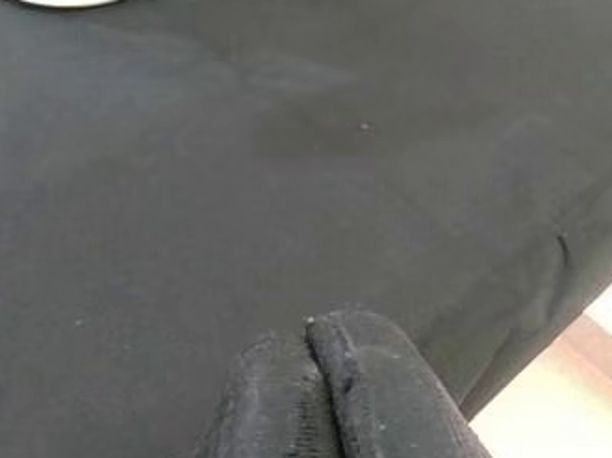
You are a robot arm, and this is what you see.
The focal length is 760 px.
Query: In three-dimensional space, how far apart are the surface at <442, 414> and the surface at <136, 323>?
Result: 10.2 cm
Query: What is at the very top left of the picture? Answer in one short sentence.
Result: It is the edge of a white, rounded object that is mostly out of view.
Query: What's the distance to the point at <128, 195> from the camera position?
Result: 18.1 cm
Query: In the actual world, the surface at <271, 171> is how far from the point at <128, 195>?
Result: 3.7 cm
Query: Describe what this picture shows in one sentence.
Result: Closed, dark fabric-covered gripper fingers reach over a surface covered in dark grey material, with a bit of a white rounded object at the top left and a light brown and pale area at the lower right.
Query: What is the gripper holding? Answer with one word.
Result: Nothing
